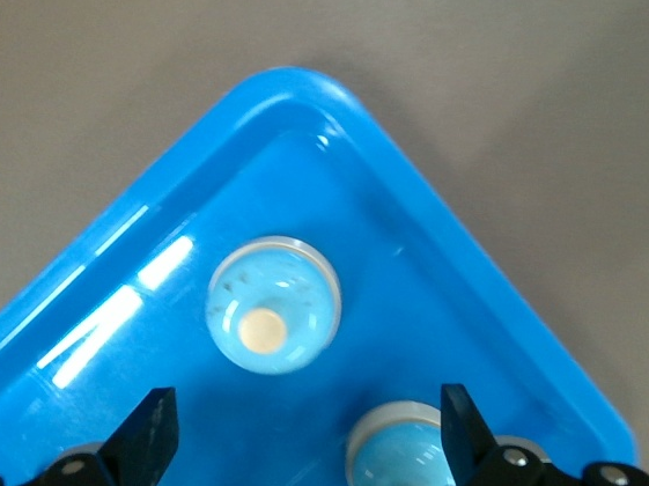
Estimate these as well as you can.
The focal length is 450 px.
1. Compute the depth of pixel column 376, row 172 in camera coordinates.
Depth: 0.186 metres.
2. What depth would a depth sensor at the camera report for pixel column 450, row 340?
That's 0.230 metres.
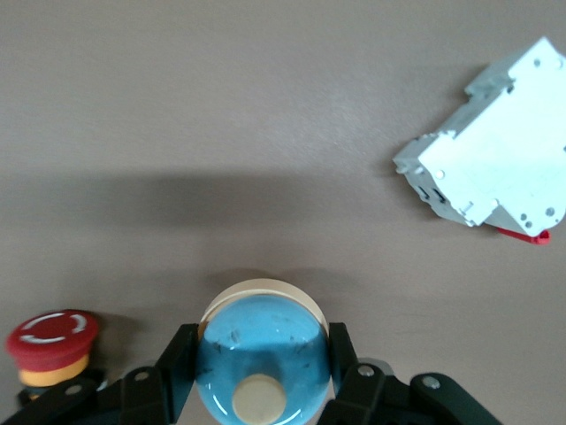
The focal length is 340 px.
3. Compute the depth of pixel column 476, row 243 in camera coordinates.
Depth: 0.191 metres.
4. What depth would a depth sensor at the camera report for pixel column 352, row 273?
That's 0.192 metres.
